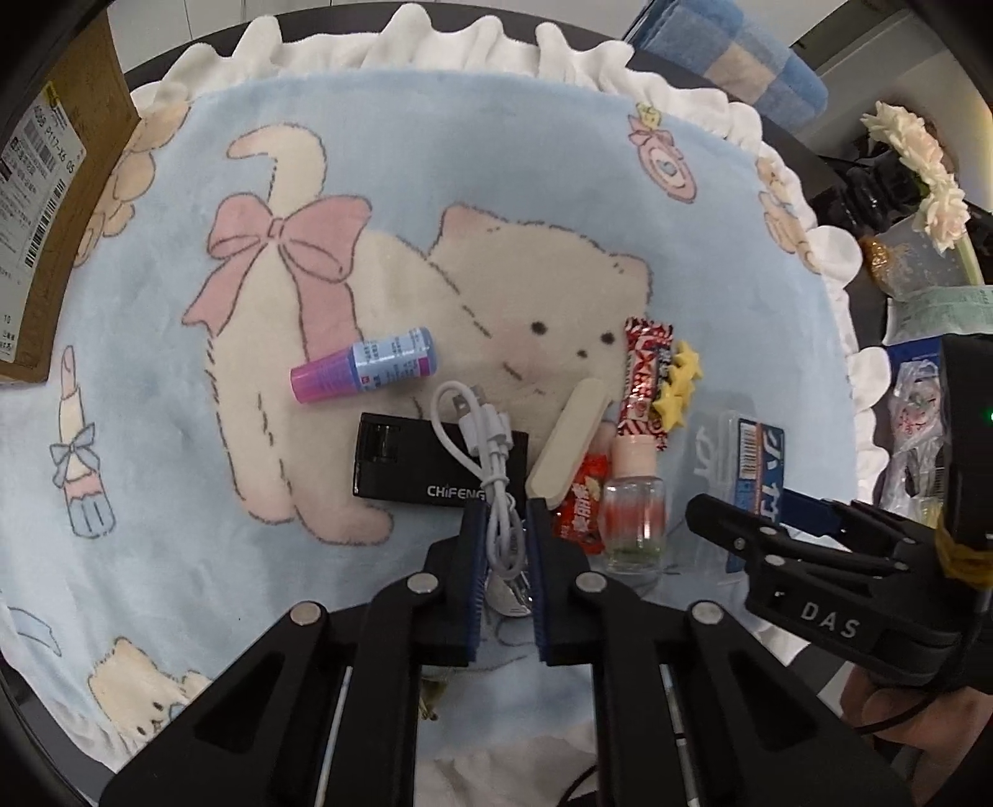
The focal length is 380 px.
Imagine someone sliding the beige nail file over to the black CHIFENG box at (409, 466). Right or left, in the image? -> left
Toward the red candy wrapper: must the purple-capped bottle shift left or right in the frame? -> right
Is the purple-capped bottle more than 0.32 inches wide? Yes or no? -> yes
